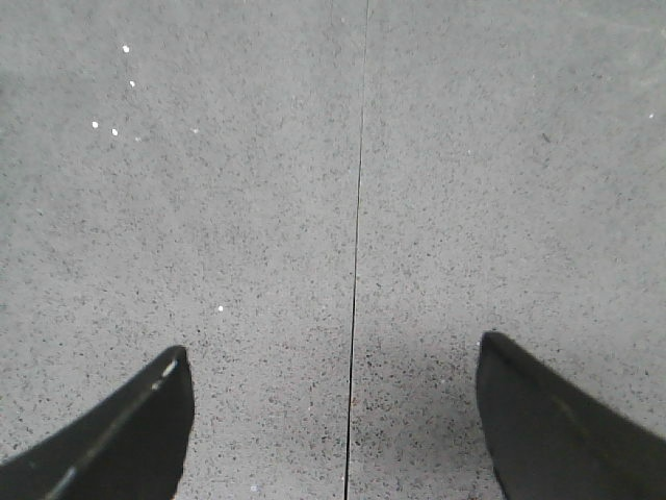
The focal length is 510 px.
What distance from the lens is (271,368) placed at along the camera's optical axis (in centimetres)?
38.3

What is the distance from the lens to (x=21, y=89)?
50.7 cm

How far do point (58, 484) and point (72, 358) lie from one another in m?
0.37

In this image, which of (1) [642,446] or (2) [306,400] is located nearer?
(1) [642,446]

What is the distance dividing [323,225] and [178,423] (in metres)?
0.34

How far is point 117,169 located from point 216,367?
8.16 inches

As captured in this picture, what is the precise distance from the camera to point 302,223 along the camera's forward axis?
43.7 centimetres

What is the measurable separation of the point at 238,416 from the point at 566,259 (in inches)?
11.17

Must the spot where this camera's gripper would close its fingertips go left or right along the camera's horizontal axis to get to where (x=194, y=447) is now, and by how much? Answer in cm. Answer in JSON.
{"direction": "left", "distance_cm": 9.8}

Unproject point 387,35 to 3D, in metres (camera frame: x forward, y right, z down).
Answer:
(0.531, 0.060, -0.208)

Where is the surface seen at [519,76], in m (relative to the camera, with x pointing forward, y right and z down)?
(0.504, 0.186, -0.158)

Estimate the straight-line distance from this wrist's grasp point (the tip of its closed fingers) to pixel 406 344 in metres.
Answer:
0.28

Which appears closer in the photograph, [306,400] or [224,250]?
[306,400]

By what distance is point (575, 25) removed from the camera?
1.747 ft

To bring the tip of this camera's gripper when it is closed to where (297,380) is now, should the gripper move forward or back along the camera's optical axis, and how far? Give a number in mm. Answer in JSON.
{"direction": "forward", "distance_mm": 262}

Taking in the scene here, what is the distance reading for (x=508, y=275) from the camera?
0.41 meters

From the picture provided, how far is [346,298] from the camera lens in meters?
0.41

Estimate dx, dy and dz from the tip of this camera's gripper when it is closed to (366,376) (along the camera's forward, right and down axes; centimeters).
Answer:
(26.3, 2.4, 7.0)

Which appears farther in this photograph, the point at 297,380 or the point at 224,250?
the point at 224,250

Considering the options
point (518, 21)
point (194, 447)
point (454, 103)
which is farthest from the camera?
point (518, 21)

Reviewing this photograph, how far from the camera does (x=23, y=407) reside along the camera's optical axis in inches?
14.71

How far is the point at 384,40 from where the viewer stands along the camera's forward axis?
1.735 feet

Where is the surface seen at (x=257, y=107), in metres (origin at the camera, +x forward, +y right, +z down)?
(0.493, -0.069, -0.125)

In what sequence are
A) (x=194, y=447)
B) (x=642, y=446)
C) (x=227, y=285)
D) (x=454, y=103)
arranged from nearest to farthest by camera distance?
(x=642, y=446) < (x=194, y=447) < (x=227, y=285) < (x=454, y=103)

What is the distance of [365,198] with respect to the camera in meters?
0.45

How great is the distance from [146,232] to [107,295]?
0.06 metres

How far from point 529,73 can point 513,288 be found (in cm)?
22.9
